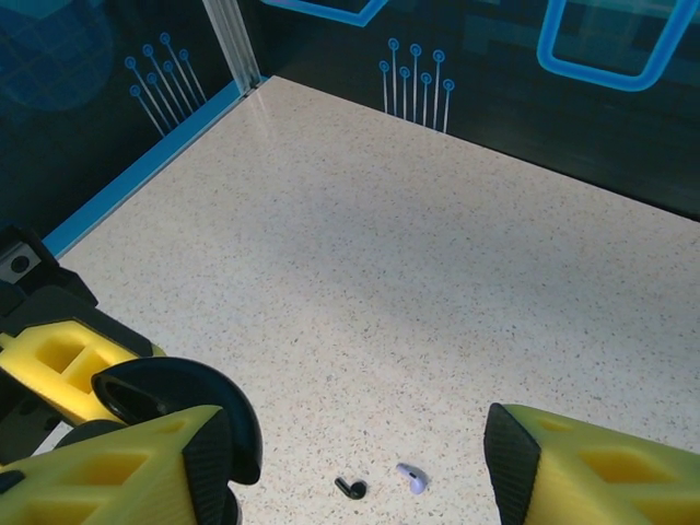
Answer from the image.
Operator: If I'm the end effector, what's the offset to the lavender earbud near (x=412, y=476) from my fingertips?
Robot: Right: 57 millimeters, down: 291 millimeters and forward: 211 millimeters.
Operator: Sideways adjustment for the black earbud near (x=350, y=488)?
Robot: Left: 3 millimeters.
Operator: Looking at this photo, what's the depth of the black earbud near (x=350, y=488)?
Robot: 417 millimeters.
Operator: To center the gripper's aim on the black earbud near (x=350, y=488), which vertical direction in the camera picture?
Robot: Down.
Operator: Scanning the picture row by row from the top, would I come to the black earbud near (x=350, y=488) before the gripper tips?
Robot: No.
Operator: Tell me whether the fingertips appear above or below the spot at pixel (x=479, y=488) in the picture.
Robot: Above.
